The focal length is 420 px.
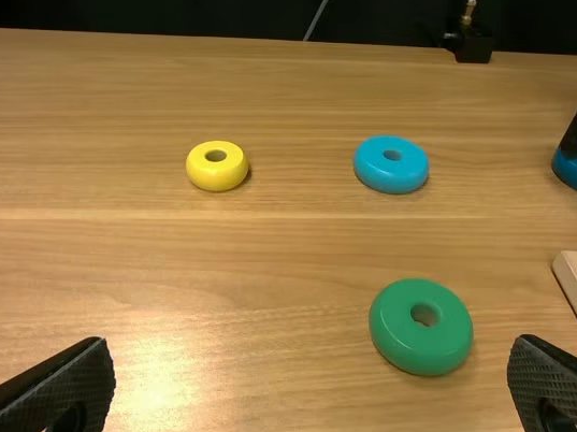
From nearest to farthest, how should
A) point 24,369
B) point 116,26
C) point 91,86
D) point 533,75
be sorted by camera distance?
1. point 24,369
2. point 91,86
3. point 533,75
4. point 116,26

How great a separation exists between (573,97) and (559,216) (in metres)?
0.25

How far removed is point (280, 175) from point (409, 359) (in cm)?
18.6

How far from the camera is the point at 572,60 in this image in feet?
1.89

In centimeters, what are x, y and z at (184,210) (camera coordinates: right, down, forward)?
(-7.6, -0.4, 31.3)

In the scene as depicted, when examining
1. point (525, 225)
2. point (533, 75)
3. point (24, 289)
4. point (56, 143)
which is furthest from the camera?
point (533, 75)

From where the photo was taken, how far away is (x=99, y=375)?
0.08m

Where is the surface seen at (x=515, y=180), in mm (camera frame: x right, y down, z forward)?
(199, -32, 358)

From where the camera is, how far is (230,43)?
1.818 ft

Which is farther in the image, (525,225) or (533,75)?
(533,75)

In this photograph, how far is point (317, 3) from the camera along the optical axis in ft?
1.88

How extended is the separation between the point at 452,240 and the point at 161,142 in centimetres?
25.7

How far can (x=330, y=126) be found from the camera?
41.1 cm

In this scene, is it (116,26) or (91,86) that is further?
(116,26)

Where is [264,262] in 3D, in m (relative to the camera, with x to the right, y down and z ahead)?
(-0.015, 0.031, 0.278)

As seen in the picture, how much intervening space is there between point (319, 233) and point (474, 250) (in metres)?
0.11

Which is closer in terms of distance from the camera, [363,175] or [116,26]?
[363,175]

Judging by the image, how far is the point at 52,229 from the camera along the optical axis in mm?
294

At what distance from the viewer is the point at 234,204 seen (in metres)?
0.32

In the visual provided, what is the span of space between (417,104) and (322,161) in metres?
0.16

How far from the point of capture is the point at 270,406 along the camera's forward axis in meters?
0.21

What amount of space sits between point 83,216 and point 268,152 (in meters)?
0.16

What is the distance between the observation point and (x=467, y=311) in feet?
0.84
